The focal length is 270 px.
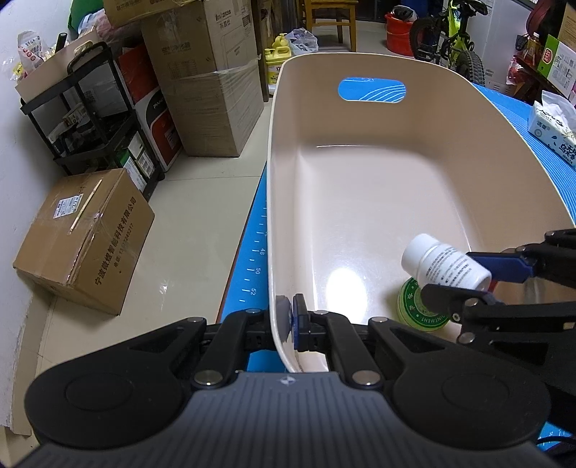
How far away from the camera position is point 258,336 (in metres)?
0.100

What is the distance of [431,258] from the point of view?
0.154 metres

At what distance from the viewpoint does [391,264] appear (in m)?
0.226

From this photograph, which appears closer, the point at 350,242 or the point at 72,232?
the point at 350,242

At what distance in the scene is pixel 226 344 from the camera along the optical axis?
0.074 m

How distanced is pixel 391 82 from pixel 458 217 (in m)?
0.326

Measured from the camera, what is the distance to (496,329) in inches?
3.08

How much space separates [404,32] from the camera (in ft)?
4.695

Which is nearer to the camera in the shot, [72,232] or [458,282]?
[458,282]

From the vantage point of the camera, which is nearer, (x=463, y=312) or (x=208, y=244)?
(x=463, y=312)

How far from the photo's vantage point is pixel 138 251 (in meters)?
0.777

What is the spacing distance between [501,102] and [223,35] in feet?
2.624

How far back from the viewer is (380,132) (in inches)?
11.74

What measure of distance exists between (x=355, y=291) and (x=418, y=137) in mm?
214

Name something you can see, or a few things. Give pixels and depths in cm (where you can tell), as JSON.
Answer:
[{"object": "beige plastic tub", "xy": [324, 118], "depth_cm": 29.0}, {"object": "black rack", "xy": [90, 118]}, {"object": "tissue pack", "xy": [552, 124]}, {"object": "bottle", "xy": [444, 262], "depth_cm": 14.5}, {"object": "green ointment tin", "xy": [414, 311], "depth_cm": 18.2}]

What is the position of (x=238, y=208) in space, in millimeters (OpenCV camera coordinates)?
(-164, -91, 867)

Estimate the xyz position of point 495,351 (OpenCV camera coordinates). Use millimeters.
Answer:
(76, 43, 70)

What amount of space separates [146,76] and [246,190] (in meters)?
0.562
